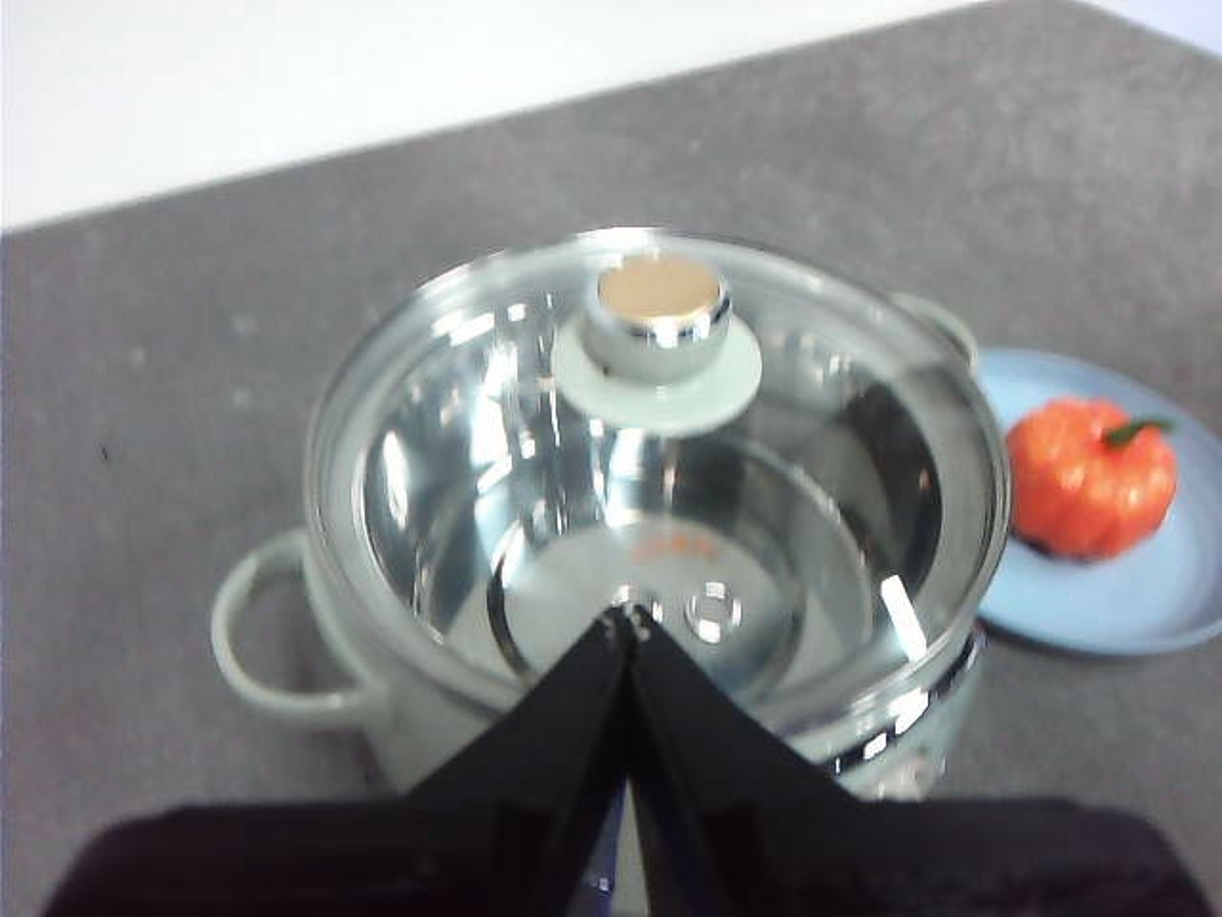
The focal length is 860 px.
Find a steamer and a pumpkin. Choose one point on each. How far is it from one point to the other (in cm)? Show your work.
Steamer: pixel (443, 725), depth: about 25.0 cm
Pumpkin: pixel (1089, 472), depth: about 40.1 cm
Offset in the image plane: about 27.5 cm
Depth offset = 40.1 - 25.0 = 15.1 cm
Straight-line distance = sqrt(offset in the image plane^2 + depth offset^2) = sqrt(27.5^2 + 15.1^2) = 31.4 cm
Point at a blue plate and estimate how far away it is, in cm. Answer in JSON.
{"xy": [1146, 604], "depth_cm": 41.3}
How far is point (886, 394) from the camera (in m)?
0.343
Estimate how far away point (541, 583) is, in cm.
39.5
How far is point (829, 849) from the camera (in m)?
0.053
